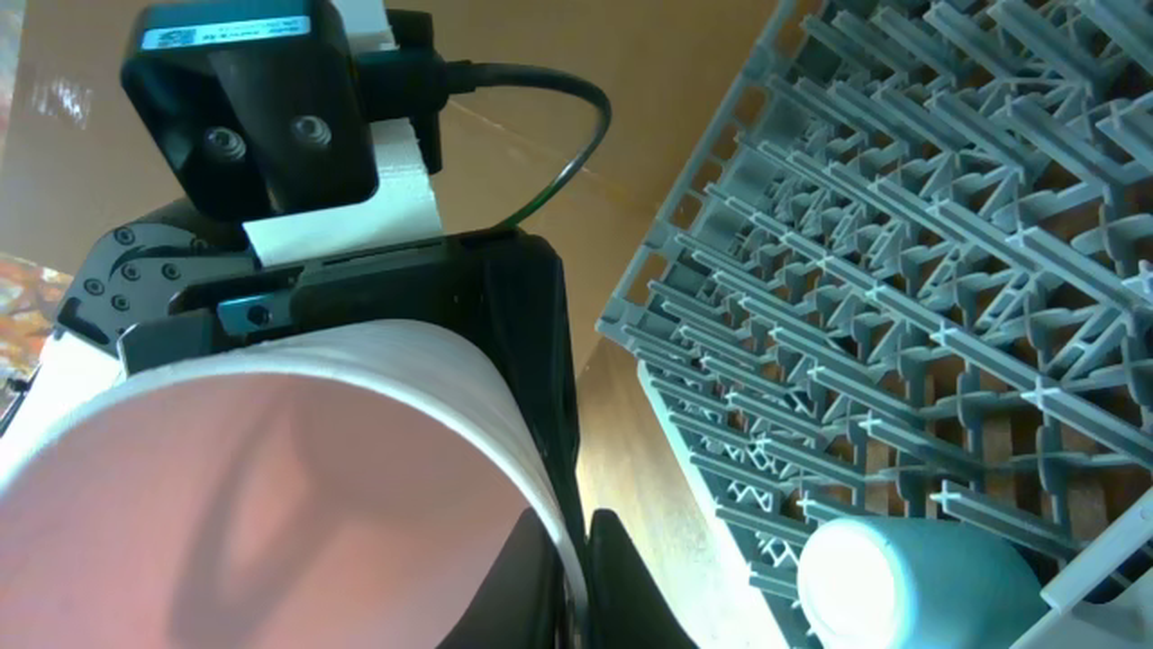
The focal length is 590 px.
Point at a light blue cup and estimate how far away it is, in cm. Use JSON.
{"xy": [910, 583], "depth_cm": 22.8}
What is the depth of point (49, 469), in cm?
8.0
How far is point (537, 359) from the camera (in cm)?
13.4
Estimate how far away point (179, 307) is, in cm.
15.7
